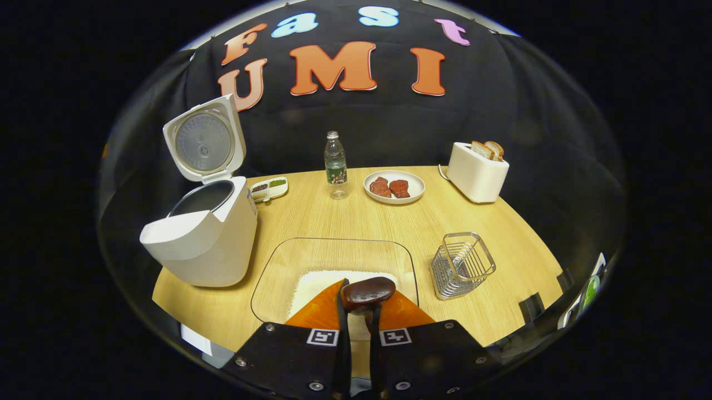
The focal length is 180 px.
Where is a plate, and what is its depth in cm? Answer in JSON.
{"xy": [416, 185], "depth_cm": 58.0}
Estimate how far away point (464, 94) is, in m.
0.56
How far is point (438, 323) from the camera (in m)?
0.06
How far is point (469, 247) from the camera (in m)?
0.26
